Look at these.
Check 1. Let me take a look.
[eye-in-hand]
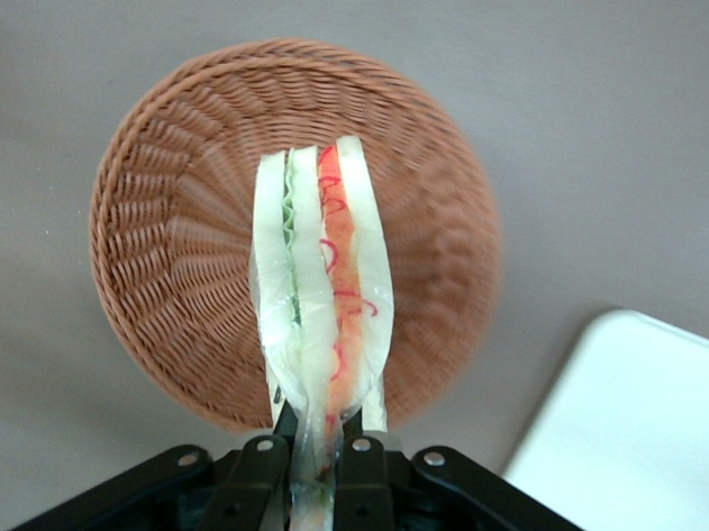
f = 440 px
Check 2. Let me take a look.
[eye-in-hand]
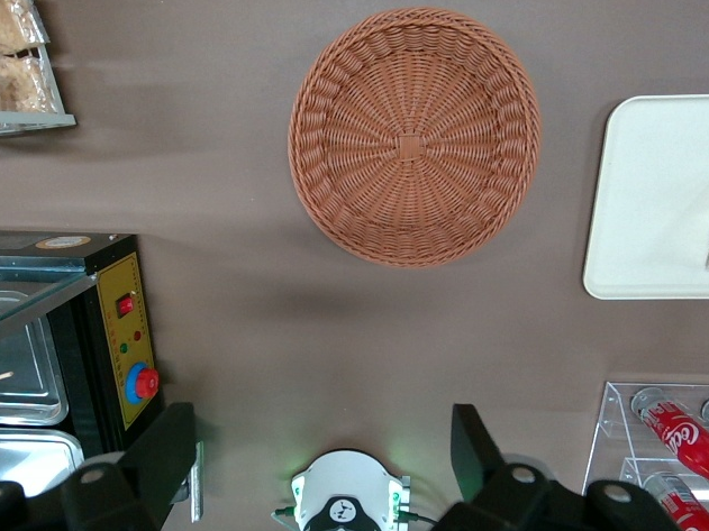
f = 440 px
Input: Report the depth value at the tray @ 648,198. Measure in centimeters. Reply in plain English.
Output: I'd say 56.1 cm.
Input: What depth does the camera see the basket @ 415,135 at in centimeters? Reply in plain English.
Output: 54.6 cm.
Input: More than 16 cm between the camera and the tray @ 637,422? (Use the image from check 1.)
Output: yes
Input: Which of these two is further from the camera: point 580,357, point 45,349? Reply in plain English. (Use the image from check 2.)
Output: It's point 580,357.
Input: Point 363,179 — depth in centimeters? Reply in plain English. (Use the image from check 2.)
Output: 56.7 cm.
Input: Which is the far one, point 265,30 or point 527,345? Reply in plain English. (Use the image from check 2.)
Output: It's point 527,345.
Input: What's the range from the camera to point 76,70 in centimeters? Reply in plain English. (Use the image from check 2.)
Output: 55.5 cm.
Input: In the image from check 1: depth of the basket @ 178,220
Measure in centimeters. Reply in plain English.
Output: 35.0 cm.
